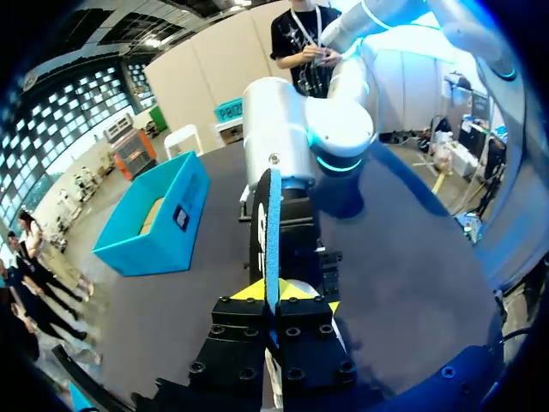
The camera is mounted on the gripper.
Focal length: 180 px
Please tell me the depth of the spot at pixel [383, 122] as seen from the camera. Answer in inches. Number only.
71.3
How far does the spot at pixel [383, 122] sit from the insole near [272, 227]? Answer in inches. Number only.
98.3
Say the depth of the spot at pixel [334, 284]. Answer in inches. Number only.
8.7
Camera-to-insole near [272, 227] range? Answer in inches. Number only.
4.1
